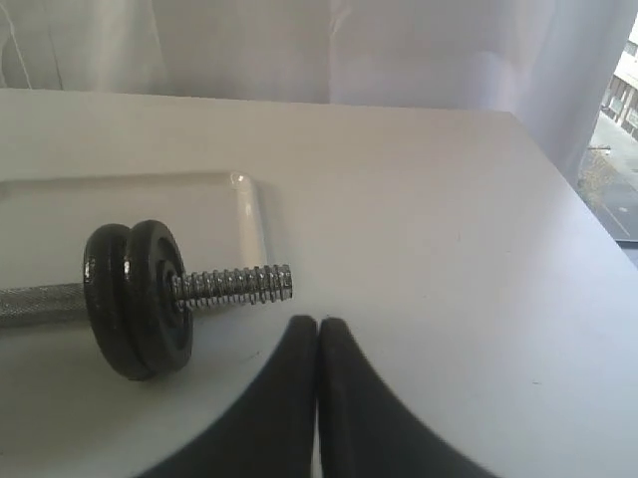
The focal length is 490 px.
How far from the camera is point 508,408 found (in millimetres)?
306

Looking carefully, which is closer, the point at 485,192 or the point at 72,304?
the point at 72,304

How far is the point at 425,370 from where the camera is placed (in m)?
0.328

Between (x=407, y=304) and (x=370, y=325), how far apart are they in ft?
0.126

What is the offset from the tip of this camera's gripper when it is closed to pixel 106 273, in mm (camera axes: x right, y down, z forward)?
(-103, -4, 123)

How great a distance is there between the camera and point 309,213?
0.480 meters

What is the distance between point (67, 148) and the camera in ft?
1.886

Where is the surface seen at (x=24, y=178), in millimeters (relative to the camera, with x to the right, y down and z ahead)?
(-302, -40, 512)

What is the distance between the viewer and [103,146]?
58.0 centimetres

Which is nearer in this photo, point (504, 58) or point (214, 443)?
point (214, 443)

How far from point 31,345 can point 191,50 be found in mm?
465

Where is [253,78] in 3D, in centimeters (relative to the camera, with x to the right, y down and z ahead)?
(-9.1, -19.9, 70.5)

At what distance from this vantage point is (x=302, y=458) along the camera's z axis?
63 millimetres

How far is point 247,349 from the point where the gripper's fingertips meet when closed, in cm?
22.9

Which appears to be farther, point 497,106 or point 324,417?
point 497,106

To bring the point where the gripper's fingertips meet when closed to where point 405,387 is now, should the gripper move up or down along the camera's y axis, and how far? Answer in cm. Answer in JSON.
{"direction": "down", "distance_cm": 7.7}

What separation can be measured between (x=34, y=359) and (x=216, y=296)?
0.141m

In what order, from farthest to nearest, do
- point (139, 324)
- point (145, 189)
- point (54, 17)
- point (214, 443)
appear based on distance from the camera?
point (54, 17), point (145, 189), point (139, 324), point (214, 443)

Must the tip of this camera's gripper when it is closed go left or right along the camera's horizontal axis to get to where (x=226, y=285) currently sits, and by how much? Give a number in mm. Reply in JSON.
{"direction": "left", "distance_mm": 53}

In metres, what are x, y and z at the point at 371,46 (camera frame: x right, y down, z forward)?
(0.075, -0.237, 0.682)

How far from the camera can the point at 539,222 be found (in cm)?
47.8

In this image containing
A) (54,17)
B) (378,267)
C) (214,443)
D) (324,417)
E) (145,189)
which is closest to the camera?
(214,443)

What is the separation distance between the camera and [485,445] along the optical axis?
285 millimetres

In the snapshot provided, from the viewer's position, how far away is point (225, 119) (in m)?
0.664

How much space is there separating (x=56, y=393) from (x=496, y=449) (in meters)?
0.265

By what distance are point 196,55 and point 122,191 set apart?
0.899 feet

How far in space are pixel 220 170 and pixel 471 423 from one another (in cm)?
36.1
